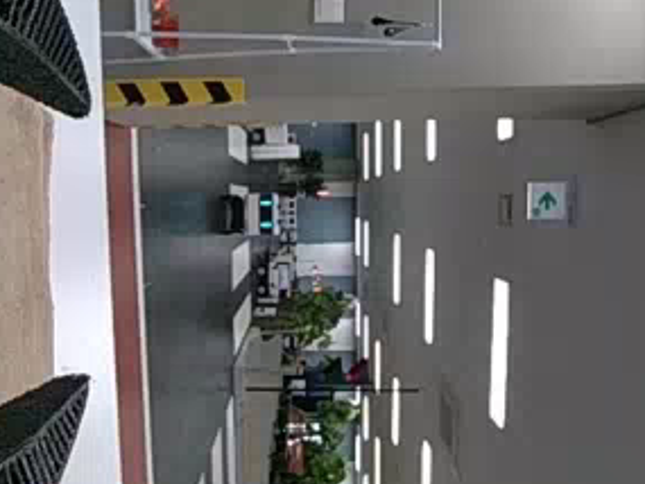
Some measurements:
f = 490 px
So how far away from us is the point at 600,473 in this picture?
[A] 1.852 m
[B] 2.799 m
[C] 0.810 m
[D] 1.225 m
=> [B]
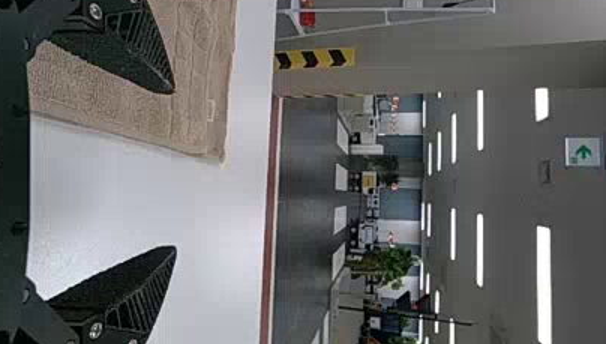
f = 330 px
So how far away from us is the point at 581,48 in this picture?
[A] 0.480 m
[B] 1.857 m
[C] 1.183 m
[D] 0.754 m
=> [B]
